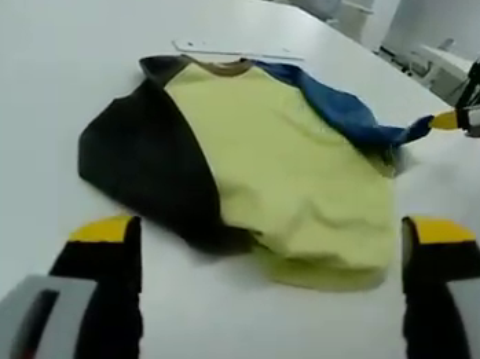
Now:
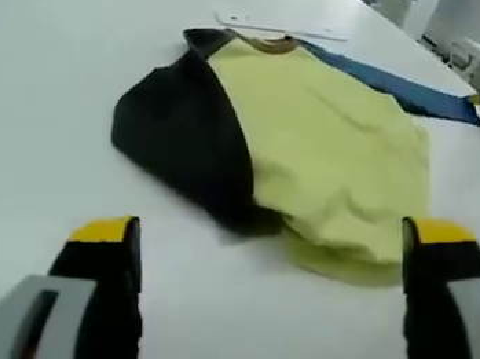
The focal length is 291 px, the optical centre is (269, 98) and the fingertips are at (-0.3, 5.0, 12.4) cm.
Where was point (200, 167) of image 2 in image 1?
[167, 191]
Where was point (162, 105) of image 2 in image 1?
[125, 134]
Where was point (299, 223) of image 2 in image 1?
[268, 238]
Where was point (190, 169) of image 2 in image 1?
[157, 194]
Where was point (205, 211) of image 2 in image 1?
[176, 234]
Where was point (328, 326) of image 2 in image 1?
[310, 334]
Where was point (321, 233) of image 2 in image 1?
[290, 245]
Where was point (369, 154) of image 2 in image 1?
[330, 167]
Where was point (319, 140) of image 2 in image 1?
[281, 158]
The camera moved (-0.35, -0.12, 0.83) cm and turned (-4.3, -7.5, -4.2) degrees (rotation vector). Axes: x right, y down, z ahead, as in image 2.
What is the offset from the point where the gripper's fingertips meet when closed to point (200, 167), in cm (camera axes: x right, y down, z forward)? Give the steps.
Same point in image 1: (167, 191)
Lens distortion: too large to triangulate
Depth ≈ 20.7 cm
Right of the camera ≈ -5.1 cm
Down from the camera ≈ 5.1 cm
From the fingertips = (right, down, depth) − fingertips = (-5.1, 5.1, 20.7) − (-0.3, 5.0, 12.4) = (-4.8, 0.1, 8.3) cm
Is that point where the fingertips would close? no
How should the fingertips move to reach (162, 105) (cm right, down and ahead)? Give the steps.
Same point in image 1: (125, 134)
Lens distortion: too large to triangulate
Depth ≈ 25.0 cm
Right of the camera ≈ -9.6 cm
Down from the camera ≈ 0.6 cm
From the fingertips = (right, down, depth) − fingertips = (-9.6, 0.6, 25.0) − (-0.3, 5.0, 12.4) = (-9.3, -4.4, 12.6) cm
Is that point where the fingertips would close? no
